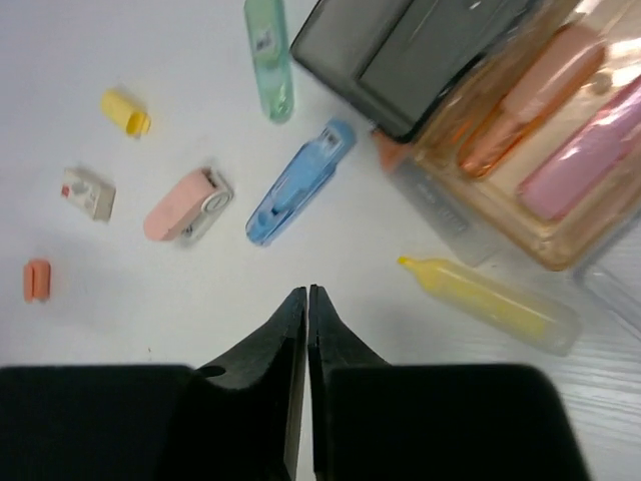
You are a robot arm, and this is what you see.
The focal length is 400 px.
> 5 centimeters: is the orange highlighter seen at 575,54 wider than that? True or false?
false
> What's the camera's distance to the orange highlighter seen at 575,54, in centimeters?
About 18.9 centimeters from the camera.
